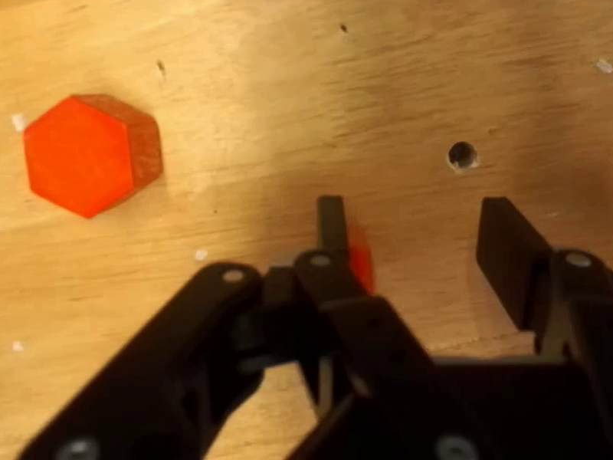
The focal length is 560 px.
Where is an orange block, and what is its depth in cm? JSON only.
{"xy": [91, 139], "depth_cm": 17.5}
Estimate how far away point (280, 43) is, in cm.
19.6
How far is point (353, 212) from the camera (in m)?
0.20
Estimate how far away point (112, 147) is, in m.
0.17
